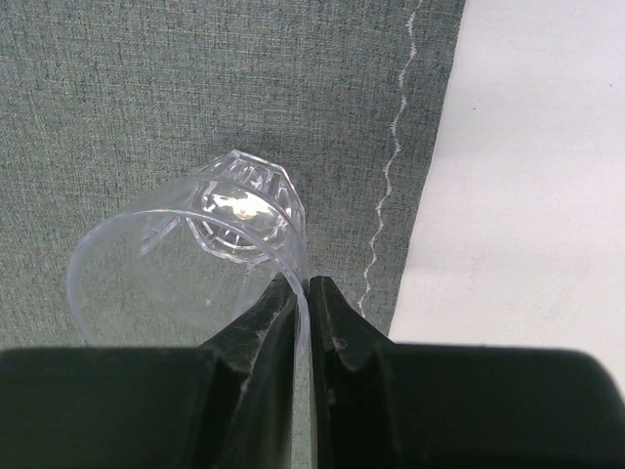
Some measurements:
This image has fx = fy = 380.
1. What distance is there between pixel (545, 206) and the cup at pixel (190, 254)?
207 mm.
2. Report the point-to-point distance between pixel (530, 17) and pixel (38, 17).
222 mm.
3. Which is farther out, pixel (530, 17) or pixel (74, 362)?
Pixel (530, 17).
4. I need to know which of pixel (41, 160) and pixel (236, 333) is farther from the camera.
Pixel (41, 160).
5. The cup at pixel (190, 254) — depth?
223 mm.
